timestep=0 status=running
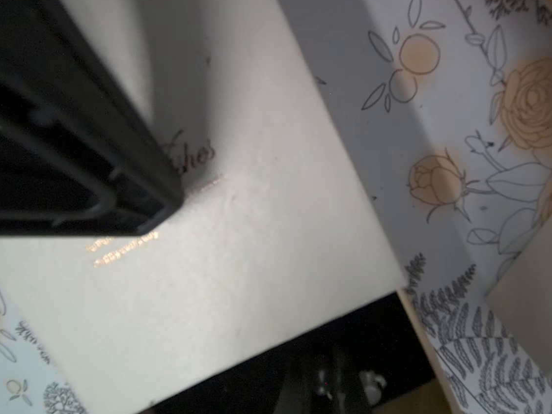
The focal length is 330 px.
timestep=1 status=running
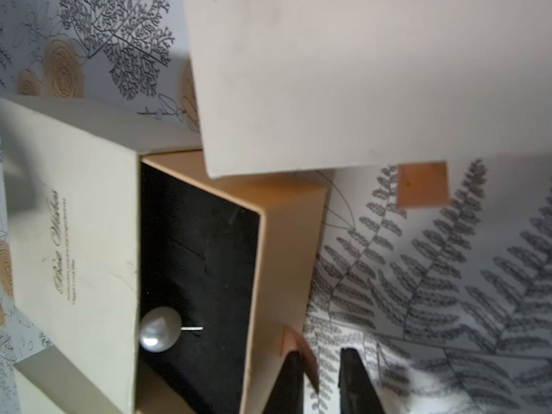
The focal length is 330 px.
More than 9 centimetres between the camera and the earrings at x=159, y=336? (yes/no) yes
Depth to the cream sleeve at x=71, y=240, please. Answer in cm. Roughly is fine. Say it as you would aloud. thirteen centimetres
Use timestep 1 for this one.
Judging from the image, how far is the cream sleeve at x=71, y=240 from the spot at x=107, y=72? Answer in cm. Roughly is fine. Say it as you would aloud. seven centimetres
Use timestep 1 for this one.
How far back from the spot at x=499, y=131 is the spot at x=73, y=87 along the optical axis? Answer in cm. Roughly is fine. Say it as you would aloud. thirteen centimetres
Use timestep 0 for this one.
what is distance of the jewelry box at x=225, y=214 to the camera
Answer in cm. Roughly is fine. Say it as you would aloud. eight centimetres
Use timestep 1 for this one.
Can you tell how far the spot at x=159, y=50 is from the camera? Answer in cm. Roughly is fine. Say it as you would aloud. thirteen centimetres
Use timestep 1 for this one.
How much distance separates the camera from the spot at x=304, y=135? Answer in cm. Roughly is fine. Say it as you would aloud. six centimetres
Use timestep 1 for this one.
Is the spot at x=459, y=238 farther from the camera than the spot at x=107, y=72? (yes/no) no
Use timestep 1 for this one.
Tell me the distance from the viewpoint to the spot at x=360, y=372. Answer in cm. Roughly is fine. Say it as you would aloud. eight centimetres
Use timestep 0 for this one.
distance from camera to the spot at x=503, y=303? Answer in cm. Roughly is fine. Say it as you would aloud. eleven centimetres
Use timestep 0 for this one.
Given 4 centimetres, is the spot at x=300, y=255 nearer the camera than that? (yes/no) no
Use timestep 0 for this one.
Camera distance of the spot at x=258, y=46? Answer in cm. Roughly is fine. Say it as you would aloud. seven centimetres
